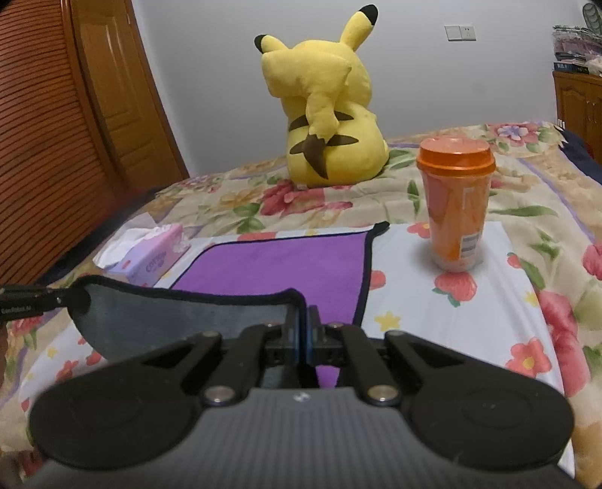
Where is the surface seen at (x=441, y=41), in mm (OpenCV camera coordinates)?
(736, -1087, 1038)

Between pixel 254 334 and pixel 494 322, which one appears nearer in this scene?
pixel 254 334

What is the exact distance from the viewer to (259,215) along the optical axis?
23.28 inches

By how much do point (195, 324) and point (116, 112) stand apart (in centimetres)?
178.3

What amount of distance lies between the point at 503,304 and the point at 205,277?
0.382 m

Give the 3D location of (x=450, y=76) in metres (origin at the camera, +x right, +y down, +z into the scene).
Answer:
(0.795, -0.920, 1.138)

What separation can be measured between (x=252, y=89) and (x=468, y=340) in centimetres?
171.5

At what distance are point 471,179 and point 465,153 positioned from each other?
24mm

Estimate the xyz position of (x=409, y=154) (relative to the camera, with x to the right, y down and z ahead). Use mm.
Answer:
(279, -242, 665)

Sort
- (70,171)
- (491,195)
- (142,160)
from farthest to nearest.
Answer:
(142,160), (70,171), (491,195)

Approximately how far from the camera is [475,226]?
23.8cm

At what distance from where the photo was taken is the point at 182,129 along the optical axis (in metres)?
1.761

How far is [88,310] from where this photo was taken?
0.196 m

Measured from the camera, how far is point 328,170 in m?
0.575

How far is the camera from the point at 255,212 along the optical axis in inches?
24.01

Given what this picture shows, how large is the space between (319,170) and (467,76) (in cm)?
126.1

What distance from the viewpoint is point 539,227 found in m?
0.298

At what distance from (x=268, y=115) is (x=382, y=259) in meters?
1.518

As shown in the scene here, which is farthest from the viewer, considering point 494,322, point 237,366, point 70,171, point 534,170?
point 70,171

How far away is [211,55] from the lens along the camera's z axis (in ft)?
4.562

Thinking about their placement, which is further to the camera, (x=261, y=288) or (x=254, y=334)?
(x=261, y=288)

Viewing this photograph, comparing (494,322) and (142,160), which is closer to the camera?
(494,322)

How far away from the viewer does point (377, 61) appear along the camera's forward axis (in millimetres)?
1221
